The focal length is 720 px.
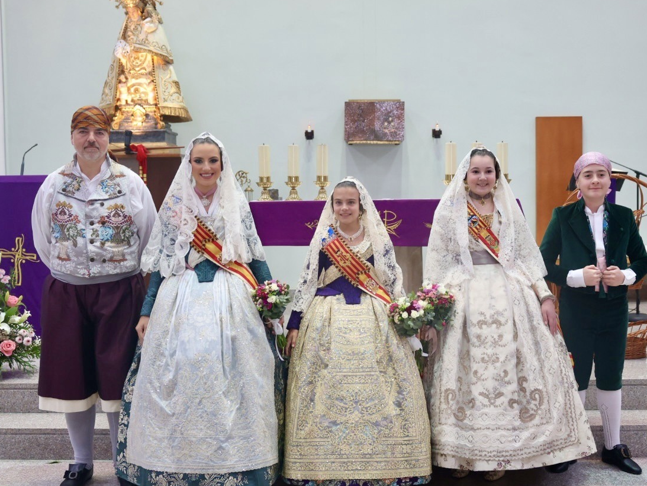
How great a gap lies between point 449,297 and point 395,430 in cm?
68

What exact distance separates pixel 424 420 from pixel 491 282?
77 centimetres

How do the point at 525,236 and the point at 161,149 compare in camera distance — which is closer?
the point at 525,236

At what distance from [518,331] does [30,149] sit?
17.1ft

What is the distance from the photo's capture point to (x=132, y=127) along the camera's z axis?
243 inches

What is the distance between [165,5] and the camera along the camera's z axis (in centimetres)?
767

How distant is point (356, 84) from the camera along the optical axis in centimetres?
768

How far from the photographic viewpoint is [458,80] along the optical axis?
25.1 feet

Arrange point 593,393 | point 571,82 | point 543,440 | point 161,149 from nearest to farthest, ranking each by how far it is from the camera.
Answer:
1. point 543,440
2. point 593,393
3. point 161,149
4. point 571,82

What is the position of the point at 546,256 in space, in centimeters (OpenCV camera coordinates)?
(123, 7, 392)

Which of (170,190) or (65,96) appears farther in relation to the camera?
(65,96)

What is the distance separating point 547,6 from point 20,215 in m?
5.60

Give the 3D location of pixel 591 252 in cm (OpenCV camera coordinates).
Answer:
(142, 5, 377)

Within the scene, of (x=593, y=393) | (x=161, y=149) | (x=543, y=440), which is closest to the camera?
(x=543, y=440)

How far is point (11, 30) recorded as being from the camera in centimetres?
763

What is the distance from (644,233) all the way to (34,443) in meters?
6.32

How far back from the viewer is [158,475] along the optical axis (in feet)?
10.6

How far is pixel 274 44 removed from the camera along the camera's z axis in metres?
7.67

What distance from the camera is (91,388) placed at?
364 centimetres

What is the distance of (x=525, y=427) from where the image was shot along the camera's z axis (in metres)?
3.41

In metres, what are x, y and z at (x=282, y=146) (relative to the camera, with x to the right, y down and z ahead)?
(-0.43, -1.03, 7.71)

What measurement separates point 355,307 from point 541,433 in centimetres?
108

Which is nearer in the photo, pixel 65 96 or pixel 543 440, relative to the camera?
pixel 543 440
